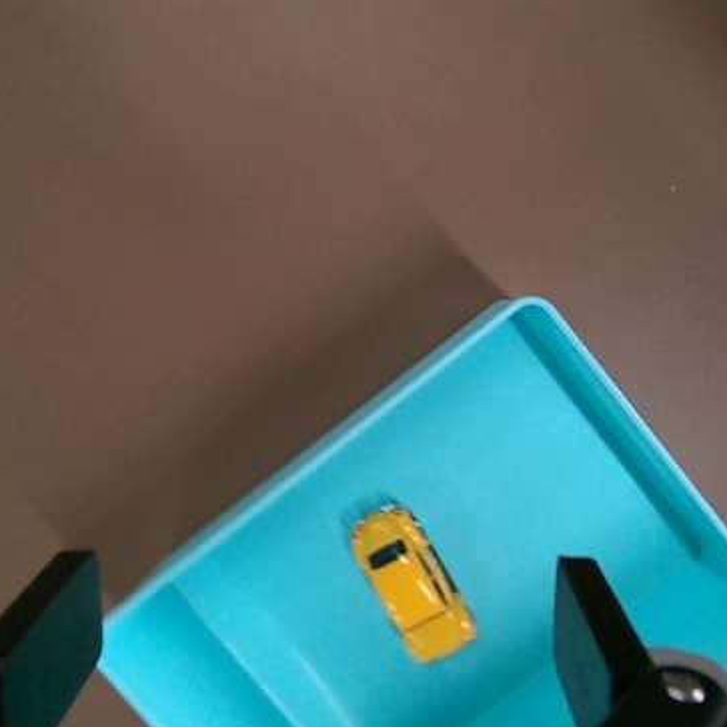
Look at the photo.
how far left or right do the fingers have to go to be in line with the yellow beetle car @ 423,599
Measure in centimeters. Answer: right: 3.8cm
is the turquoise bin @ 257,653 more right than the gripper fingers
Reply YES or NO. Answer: NO
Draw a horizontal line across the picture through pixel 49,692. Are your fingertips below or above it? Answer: above
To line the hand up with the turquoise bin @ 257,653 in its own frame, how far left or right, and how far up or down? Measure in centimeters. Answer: left: 7.4cm / down: 23.1cm
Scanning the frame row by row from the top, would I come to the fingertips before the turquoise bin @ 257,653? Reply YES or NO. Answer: YES
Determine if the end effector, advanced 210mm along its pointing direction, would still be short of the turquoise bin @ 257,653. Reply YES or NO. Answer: YES
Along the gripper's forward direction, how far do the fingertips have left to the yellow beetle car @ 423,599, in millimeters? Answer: 306mm
